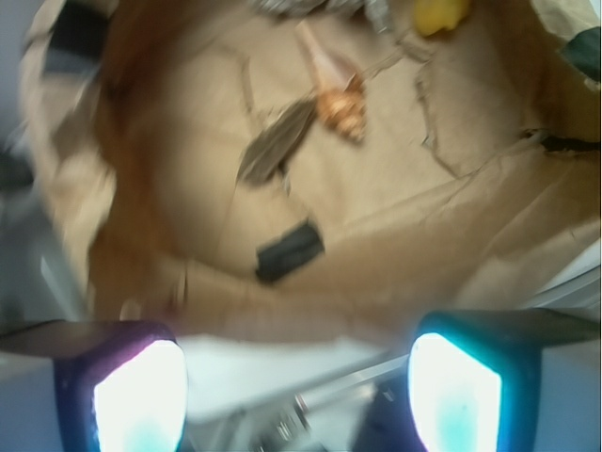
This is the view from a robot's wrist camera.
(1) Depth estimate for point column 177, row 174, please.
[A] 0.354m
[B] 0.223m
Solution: [B] 0.223m
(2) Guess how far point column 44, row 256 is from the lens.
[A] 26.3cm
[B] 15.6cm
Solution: [A] 26.3cm
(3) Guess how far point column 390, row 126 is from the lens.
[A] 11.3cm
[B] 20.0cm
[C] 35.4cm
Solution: [B] 20.0cm
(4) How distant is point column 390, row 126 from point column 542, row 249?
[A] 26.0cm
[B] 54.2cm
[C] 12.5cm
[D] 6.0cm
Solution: [C] 12.5cm
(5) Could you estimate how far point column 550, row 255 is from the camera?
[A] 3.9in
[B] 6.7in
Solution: [A] 3.9in
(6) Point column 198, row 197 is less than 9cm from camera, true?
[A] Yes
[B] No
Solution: [B] No
